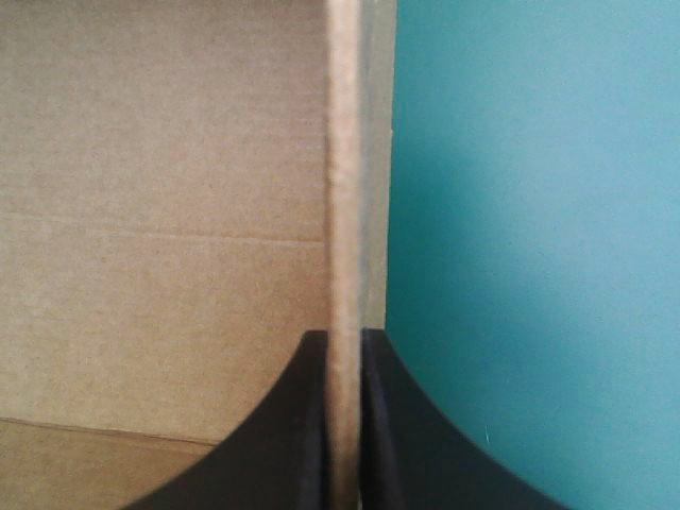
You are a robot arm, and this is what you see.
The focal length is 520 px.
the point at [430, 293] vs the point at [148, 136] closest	The point at [148, 136]
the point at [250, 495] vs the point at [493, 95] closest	The point at [250, 495]
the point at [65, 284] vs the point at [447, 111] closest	The point at [65, 284]
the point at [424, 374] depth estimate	273 millimetres
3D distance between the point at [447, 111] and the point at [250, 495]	255 millimetres
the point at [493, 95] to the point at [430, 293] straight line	110 millimetres
